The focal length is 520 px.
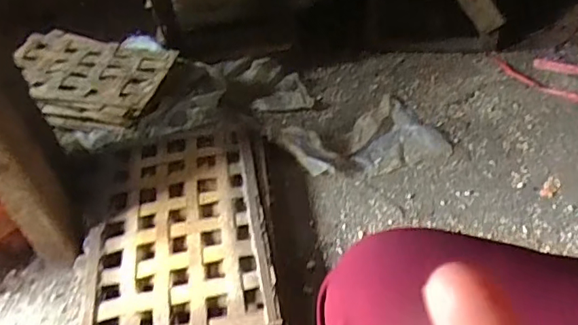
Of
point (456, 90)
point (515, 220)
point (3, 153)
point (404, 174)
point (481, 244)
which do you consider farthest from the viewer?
point (456, 90)

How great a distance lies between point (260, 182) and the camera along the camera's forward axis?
45.18 inches

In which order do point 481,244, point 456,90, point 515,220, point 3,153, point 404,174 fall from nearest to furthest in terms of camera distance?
point 481,244
point 3,153
point 515,220
point 404,174
point 456,90

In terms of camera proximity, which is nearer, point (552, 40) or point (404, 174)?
point (404, 174)

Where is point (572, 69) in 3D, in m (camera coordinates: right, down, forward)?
(0.787, -0.258, 1.373)

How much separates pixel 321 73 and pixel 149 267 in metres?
0.801

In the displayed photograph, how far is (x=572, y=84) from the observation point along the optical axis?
1302mm

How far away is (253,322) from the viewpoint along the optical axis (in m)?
0.891

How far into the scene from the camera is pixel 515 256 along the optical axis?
406 mm

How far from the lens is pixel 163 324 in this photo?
0.894 m

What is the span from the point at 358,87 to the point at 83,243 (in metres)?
0.803

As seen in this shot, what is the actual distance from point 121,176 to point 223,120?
295mm

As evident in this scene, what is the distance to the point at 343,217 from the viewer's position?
1.120 m

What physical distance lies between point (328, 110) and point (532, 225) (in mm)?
610

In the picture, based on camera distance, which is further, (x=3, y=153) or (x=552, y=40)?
(x=552, y=40)

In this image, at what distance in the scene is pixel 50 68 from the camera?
135.6 centimetres

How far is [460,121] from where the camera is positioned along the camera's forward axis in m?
1.296

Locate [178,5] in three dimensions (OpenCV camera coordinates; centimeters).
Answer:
(-32.9, -47.4, 156.8)

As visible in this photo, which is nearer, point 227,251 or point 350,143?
point 227,251

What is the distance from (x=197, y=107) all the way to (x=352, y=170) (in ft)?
1.384

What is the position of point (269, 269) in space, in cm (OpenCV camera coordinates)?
(-3.5, 19.4, 95.6)

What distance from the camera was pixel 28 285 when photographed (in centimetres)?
106.4

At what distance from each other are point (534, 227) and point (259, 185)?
57.9 cm
